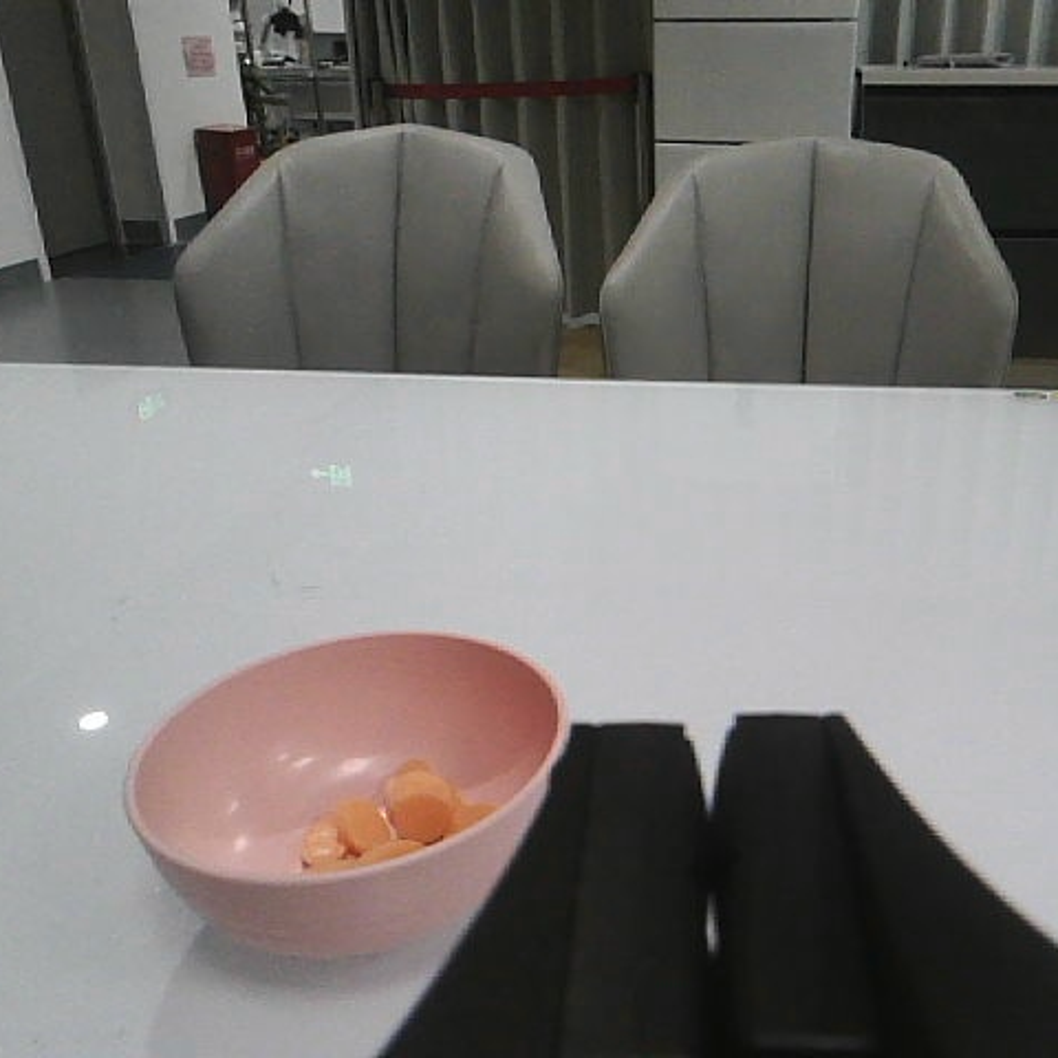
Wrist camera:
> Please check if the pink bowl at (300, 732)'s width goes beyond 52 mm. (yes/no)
Yes.
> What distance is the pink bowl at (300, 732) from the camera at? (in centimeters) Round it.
40 cm.
